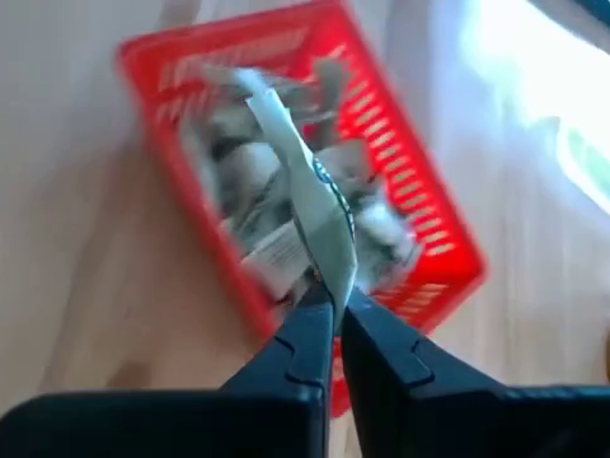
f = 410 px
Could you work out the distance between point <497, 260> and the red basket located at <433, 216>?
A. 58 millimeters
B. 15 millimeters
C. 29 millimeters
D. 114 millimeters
D

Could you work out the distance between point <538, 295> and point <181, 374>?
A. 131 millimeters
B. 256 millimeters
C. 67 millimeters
B

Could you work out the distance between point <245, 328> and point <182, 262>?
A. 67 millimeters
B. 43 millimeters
B

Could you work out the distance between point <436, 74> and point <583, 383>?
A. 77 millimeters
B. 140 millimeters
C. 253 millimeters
C

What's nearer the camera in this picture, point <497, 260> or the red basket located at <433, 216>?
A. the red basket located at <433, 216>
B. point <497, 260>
A

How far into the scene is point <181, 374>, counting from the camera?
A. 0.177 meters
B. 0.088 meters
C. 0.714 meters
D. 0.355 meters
A

